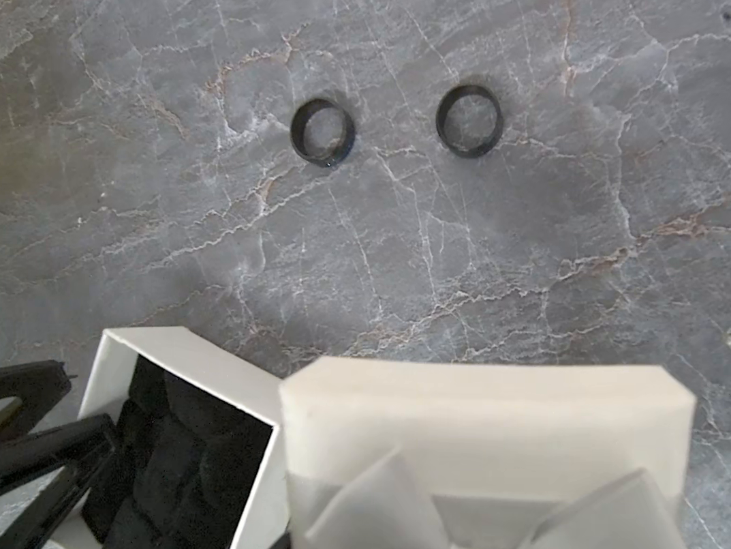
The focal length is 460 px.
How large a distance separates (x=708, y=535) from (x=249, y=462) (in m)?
0.150

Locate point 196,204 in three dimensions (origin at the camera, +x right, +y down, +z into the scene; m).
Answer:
(-0.065, -0.026, 0.209)

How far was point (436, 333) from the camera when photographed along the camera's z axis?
165 mm

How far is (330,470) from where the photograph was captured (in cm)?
8.5

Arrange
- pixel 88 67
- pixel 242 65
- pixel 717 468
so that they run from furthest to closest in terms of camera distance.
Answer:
pixel 88 67 > pixel 242 65 > pixel 717 468

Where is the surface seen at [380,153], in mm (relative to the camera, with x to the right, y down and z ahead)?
(8, -42, 178)

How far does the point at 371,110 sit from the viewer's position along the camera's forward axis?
18.1 cm

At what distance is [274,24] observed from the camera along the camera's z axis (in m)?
0.200

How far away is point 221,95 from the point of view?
0.208 m

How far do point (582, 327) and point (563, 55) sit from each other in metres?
0.088

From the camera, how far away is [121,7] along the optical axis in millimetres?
230

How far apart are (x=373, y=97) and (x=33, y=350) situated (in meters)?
0.183

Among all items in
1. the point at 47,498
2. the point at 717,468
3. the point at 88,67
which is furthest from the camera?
the point at 88,67

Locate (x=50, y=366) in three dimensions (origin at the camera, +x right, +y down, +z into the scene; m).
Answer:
(-0.118, 0.034, 0.209)

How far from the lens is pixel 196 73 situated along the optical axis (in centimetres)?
21.3

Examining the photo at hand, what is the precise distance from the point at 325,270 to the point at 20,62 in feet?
0.569

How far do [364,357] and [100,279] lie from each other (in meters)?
0.124

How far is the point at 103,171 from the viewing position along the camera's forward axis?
0.751 ft

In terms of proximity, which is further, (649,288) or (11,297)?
(11,297)

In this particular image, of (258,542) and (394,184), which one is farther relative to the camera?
(394,184)

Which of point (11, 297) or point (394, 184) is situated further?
point (11, 297)

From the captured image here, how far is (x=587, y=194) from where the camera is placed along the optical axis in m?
0.147

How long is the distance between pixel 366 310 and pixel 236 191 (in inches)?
2.78
